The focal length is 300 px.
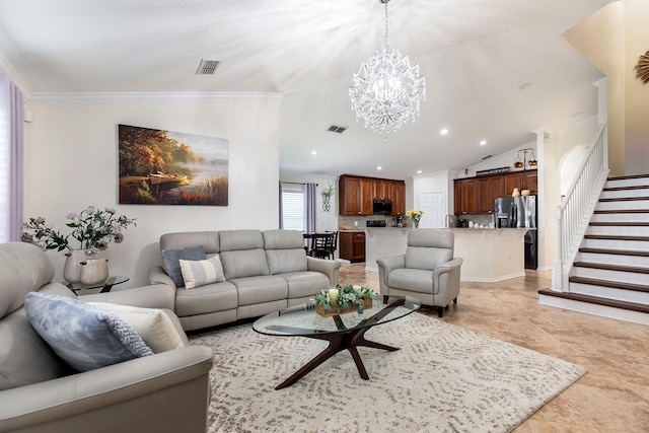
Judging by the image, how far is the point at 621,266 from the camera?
12.5ft

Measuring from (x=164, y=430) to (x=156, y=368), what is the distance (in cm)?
22

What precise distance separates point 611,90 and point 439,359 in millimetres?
5769

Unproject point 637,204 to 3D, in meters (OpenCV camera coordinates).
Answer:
(4.50, -0.18, 4.39)

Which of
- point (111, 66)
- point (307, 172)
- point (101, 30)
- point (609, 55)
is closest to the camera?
point (101, 30)

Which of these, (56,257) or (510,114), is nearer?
(56,257)

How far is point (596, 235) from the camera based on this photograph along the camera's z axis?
4250mm

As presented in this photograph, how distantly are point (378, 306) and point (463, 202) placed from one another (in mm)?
6883

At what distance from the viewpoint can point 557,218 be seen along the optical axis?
4090 millimetres

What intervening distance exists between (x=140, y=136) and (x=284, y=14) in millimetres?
2211

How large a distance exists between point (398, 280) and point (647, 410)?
7.29 ft

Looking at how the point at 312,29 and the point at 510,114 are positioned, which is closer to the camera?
the point at 312,29

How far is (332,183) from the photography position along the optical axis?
8500mm

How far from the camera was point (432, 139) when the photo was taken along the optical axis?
646cm

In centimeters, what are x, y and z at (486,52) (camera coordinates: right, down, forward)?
(213, -217, 402)

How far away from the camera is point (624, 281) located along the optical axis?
12.1 ft

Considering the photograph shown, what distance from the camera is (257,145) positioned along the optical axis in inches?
169

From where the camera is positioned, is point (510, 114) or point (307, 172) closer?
point (510, 114)

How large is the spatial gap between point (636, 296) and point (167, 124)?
19.2 feet

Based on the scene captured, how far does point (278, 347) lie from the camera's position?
2658 mm

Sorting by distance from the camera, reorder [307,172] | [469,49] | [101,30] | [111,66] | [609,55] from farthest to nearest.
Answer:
1. [307,172]
2. [609,55]
3. [469,49]
4. [111,66]
5. [101,30]

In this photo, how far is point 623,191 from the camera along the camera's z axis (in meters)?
4.71

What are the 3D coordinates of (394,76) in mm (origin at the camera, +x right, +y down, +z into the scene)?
(723, -1436, 3129)
